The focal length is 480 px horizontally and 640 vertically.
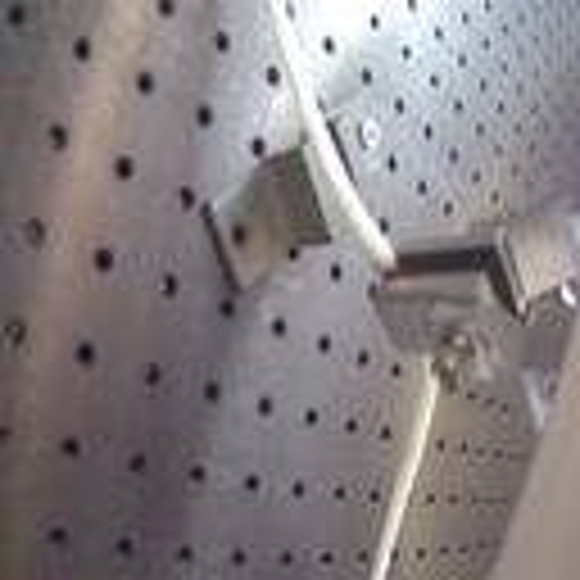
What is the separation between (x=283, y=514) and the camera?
0.20 metres

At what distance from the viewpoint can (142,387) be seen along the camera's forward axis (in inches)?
6.34

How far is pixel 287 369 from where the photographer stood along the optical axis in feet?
0.65

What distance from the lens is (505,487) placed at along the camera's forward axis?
1.025 feet

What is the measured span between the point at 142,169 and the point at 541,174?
0.990 ft

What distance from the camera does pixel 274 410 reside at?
194 millimetres

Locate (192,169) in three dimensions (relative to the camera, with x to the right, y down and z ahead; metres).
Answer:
(-0.037, -0.034, 0.170)

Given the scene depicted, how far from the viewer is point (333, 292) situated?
0.21 meters

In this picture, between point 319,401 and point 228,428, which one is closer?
point 228,428

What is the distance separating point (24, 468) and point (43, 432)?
0.037 feet

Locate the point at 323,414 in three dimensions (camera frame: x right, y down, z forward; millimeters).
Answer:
(13, 41, 211)

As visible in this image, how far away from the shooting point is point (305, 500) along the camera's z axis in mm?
206

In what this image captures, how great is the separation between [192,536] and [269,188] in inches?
4.23

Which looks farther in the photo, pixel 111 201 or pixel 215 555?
pixel 215 555

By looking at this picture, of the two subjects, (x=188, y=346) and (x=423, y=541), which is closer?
(x=188, y=346)

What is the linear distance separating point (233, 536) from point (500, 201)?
0.751 feet

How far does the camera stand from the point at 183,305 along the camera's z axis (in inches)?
6.68

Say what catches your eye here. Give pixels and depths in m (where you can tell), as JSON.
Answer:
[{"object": "cable", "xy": [333, 160]}, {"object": "clip", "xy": [278, 215], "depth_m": 0.189}]
